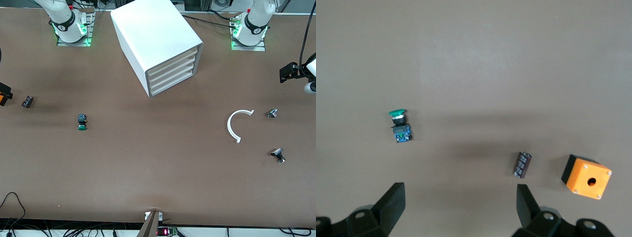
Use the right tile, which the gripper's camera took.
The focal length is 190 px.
The estimated width of the small dark cylinder at 521,164 is 0.032 m.
The object referred to as the small dark cylinder at 521,164 is roughly 0.066 m long.
The photo places the small dark cylinder at 521,164 at a depth of 0.481 m.
